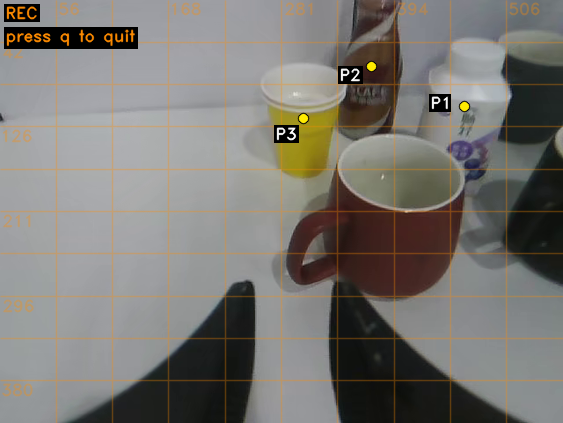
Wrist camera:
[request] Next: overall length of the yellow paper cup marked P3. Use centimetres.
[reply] Around 9.8 centimetres
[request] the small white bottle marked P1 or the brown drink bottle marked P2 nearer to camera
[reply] The small white bottle
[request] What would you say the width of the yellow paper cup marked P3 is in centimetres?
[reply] Around 5.7 centimetres
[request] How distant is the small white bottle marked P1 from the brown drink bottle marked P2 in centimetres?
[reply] Around 10.1 centimetres
